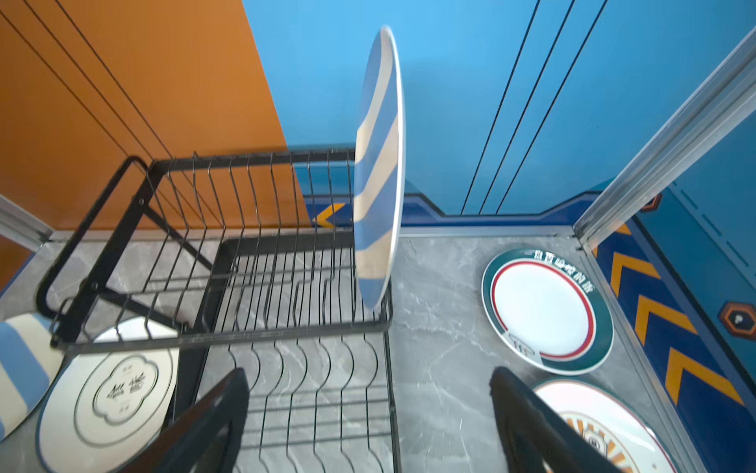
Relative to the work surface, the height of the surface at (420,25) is 339 mm.
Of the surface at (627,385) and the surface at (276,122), the surface at (627,385) is lower.
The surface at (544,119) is 223 mm above the work surface.
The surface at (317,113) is 237 mm above the work surface.
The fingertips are 348 mm off the work surface.
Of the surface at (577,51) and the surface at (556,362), the surface at (577,51) is higher.
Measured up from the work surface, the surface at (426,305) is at 0 mm.
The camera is 455 mm above the work surface.
